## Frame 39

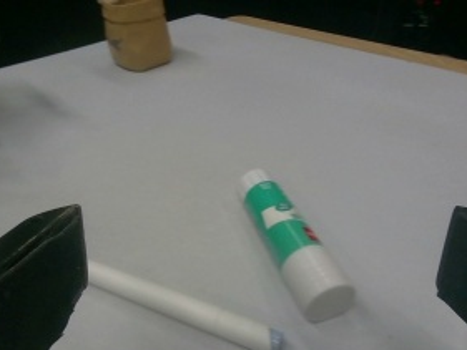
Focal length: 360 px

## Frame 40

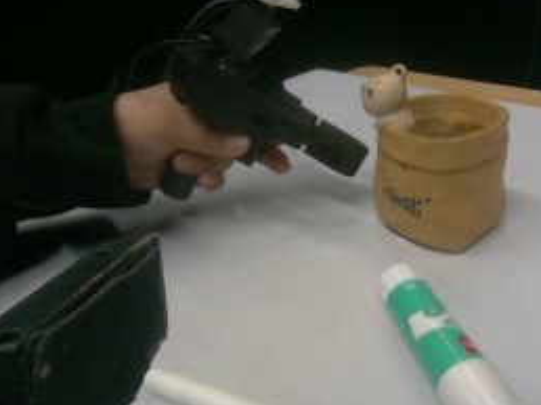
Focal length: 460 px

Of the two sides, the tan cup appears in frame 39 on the left.
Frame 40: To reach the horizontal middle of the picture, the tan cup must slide left.
